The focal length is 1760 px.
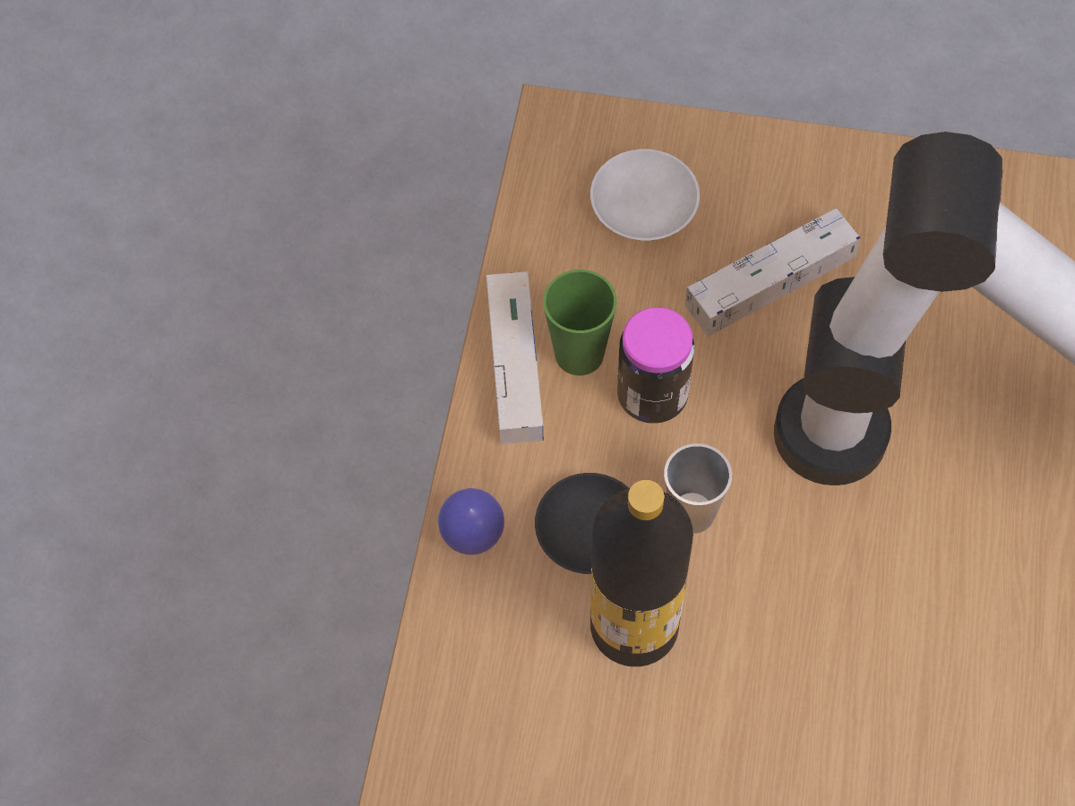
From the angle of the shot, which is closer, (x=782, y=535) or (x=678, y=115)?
(x=782, y=535)

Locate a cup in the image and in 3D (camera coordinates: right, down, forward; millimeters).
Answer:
(698, 482), at (163, 80, 1786)

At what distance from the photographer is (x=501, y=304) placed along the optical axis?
187.5 cm

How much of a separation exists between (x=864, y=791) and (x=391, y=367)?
1.328 meters

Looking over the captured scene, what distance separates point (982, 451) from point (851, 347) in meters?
0.296

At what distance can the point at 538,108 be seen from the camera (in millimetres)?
2035

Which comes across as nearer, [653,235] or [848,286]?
[848,286]

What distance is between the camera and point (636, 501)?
1.467 meters

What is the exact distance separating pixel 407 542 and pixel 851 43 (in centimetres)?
119.9

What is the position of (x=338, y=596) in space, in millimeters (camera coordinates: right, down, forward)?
(-297, 289, 2625)

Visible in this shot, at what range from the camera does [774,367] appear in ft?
6.150

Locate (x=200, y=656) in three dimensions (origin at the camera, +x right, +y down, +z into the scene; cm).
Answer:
(-49.6, 37.3, 258.6)

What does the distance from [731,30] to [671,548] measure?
5.855 ft

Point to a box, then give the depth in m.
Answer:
[514, 358], 1.844 m

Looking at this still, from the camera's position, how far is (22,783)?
250.4 cm

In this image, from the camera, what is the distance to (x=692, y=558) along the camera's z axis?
5.828 feet

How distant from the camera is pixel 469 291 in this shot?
2862mm

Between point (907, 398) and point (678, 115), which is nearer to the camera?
point (907, 398)

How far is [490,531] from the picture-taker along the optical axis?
1.737 metres
